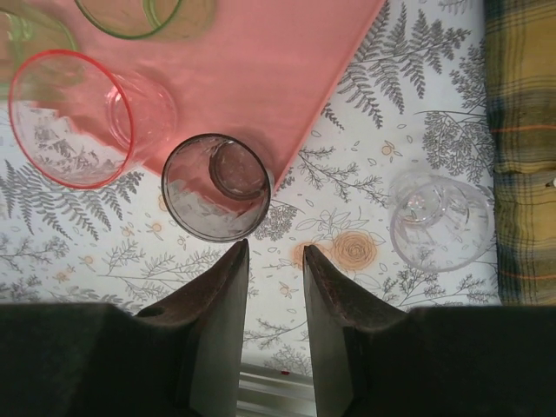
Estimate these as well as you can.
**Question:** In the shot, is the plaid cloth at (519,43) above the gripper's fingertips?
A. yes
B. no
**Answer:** A.

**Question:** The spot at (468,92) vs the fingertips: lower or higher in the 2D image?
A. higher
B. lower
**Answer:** A.

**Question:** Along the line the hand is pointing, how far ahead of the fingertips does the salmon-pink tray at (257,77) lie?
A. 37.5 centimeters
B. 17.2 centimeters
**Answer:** B.

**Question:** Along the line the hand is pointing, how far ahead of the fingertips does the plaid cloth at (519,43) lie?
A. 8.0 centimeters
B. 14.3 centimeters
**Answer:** B.

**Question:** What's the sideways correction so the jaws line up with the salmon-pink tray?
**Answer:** left: 1.7 centimeters

